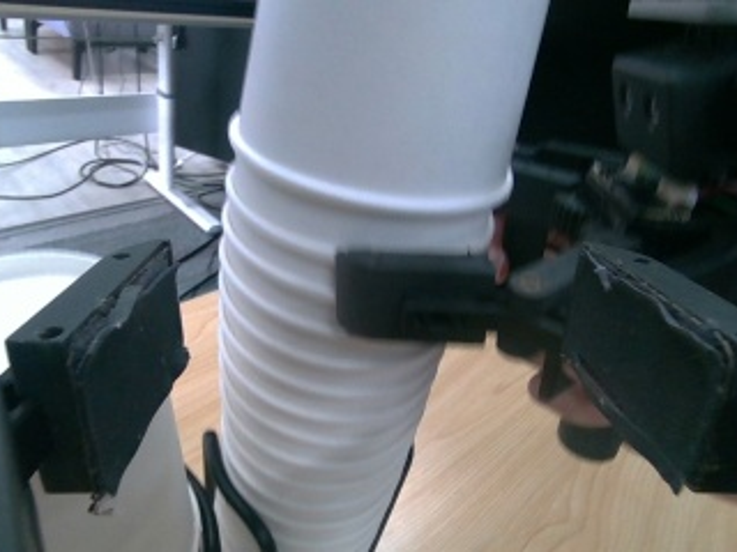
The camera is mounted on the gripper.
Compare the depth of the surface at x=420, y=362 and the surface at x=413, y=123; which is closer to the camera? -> surface at x=413, y=123
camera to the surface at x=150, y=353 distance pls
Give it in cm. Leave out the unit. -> 8.5
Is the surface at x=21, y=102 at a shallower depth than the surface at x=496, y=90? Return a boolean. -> False
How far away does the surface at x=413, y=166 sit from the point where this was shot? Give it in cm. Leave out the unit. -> 12.8
